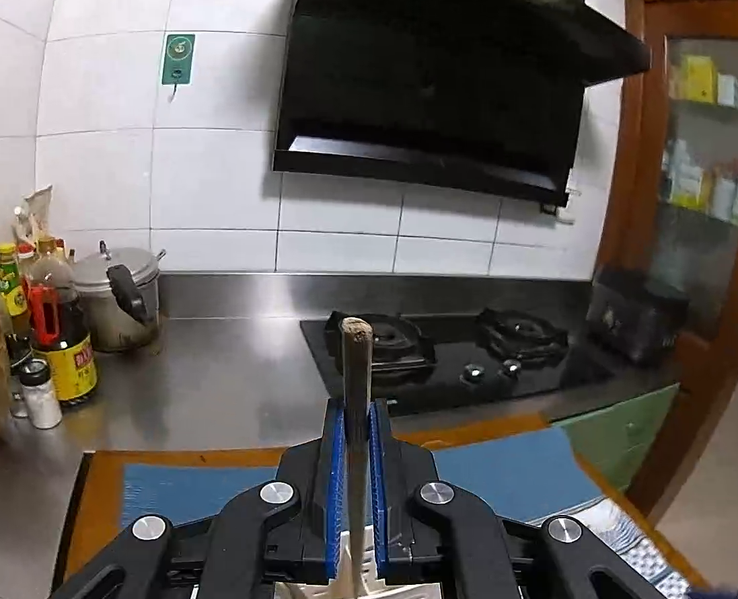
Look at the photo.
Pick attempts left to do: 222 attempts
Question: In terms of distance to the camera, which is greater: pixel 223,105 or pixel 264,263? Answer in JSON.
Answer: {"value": "pixel 264,263"}

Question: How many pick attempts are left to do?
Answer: There are 222 attempts left to do.

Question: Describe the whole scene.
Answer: This is a kitchen with a metal counter, a gas stove and a large range hood on a white tiled wall. Bottles and a lidded pot stand on the left, and a wooden cabinet with a glass door is on the right. In front, a gripper holds a thin stick upright above a table with a blue covering.

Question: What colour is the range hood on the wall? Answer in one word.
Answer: Black

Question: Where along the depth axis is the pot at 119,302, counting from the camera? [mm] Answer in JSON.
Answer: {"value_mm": 690}

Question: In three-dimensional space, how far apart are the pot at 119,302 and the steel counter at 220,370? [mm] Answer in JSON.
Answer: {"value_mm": 246}

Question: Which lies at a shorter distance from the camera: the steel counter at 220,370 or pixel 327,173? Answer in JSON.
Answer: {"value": "steel counter at 220,370"}

